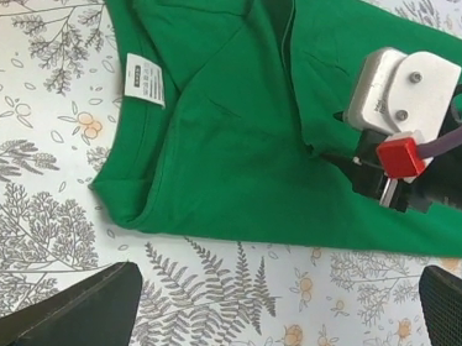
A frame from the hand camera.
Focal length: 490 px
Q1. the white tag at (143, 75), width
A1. 26 mm

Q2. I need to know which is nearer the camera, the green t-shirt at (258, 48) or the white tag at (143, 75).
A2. The white tag

